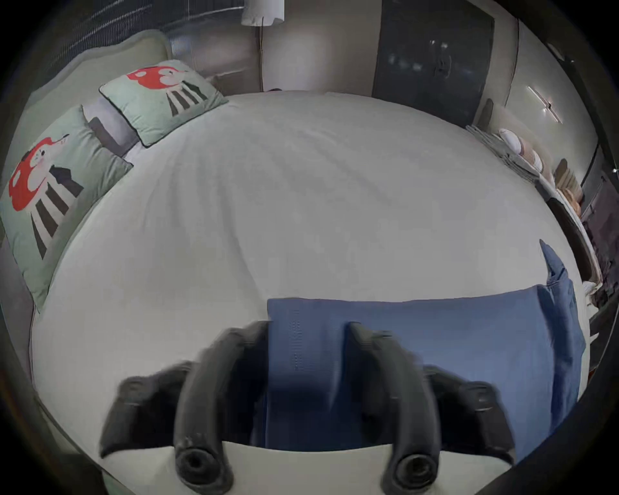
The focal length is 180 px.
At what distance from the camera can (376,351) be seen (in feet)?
0.271

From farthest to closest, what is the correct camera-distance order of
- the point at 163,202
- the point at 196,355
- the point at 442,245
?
the point at 163,202, the point at 442,245, the point at 196,355

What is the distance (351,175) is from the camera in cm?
20.5

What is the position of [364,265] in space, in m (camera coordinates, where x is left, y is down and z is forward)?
(-0.042, 0.014, 0.137)

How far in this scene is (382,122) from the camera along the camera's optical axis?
1.172ft

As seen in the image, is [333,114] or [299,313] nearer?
[299,313]

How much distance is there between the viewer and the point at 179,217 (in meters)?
0.166

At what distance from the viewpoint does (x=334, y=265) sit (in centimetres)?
13.6

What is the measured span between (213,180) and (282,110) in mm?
346

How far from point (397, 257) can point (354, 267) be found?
40mm

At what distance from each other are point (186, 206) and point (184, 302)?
116 mm

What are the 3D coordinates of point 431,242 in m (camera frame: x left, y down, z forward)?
(-0.116, -0.005, 0.150)

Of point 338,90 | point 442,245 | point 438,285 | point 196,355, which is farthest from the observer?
point 338,90

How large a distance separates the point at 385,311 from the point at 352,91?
246.3 cm

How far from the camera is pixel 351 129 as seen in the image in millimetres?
305

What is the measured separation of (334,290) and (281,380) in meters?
0.072

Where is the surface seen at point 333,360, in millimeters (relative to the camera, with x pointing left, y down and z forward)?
(-16, 76, 108)

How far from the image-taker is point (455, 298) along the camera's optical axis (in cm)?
12.6

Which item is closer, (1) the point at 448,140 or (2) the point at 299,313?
(2) the point at 299,313

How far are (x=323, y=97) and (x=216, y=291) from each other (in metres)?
0.720

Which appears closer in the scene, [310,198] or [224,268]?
[224,268]

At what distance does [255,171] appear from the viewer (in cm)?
20.9

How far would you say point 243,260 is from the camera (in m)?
0.138
